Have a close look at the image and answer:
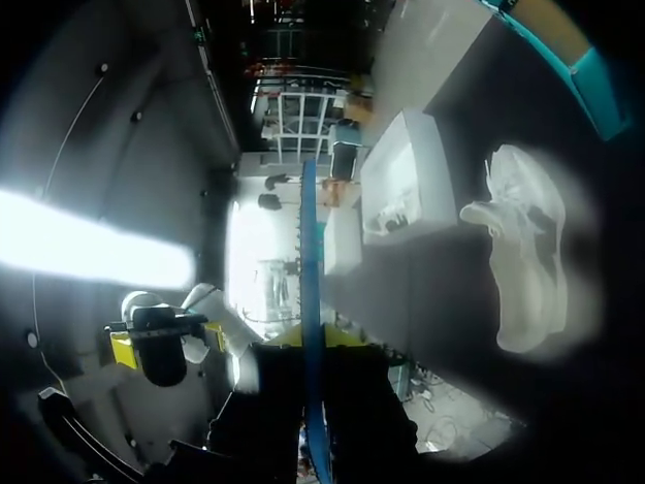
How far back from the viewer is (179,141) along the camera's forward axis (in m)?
2.82

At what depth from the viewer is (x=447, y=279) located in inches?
17.17

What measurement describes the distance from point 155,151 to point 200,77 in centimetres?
139.3

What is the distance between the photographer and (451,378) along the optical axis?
14.11 inches

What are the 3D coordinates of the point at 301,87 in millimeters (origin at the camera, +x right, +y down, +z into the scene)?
(-287, -2262, 2594)

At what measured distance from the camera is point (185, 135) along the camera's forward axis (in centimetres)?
297.3

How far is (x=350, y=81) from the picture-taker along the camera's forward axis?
8.744ft

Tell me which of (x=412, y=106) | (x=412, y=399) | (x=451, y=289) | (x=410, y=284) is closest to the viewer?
(x=451, y=289)

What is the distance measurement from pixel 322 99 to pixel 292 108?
741 mm

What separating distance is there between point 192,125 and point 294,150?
248.0cm

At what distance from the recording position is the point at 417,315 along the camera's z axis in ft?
1.82

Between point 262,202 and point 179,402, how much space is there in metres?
4.31

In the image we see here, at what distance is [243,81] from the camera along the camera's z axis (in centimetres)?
318.5

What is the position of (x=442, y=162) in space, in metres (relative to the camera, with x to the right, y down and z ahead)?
(0.274, -0.181, 0.421)

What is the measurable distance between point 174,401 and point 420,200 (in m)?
4.16

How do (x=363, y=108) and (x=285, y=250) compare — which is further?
(x=285, y=250)

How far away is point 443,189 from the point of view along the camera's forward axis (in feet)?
1.35

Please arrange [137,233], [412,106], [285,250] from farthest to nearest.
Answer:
[285,250] → [137,233] → [412,106]

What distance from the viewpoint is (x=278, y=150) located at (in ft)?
15.68

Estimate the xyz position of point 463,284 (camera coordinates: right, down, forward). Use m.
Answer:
(0.294, 0.087, 0.379)

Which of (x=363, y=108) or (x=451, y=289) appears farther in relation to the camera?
(x=363, y=108)

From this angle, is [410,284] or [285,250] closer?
[410,284]

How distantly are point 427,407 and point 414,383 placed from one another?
0.959ft
